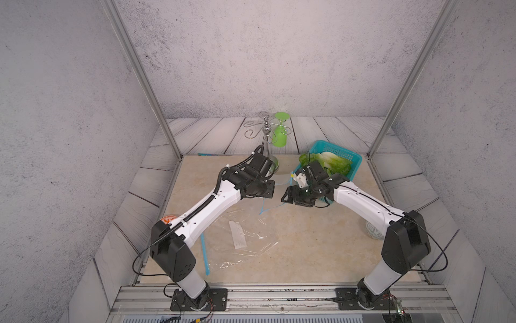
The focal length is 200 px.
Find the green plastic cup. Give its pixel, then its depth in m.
(279, 135), 1.083 m
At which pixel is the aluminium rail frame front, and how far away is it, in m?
(443, 308), 0.726 m
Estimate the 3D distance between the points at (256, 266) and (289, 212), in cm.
28.7
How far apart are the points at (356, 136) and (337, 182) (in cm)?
68.2
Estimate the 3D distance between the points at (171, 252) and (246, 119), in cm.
81.1
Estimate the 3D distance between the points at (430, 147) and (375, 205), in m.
0.542
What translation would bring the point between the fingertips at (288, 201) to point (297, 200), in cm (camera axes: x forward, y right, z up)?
-10.6, 2.2, 2.0
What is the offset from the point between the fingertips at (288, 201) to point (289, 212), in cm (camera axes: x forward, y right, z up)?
12.9, 2.0, -7.2
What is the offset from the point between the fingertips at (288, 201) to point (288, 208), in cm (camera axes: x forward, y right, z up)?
15.0, 1.9, -5.5
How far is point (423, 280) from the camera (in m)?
0.814
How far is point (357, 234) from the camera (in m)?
0.911
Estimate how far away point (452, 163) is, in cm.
73.2
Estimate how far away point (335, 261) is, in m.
0.842
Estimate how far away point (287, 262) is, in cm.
83.7
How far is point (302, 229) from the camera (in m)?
0.932
